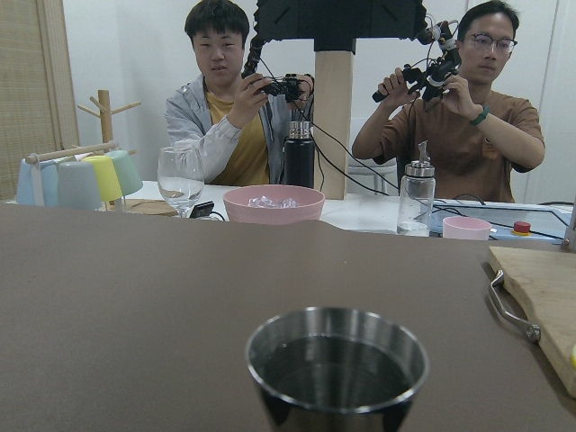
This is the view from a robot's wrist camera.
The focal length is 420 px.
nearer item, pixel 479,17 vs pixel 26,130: pixel 479,17
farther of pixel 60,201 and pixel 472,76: pixel 472,76
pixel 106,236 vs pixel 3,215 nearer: pixel 106,236
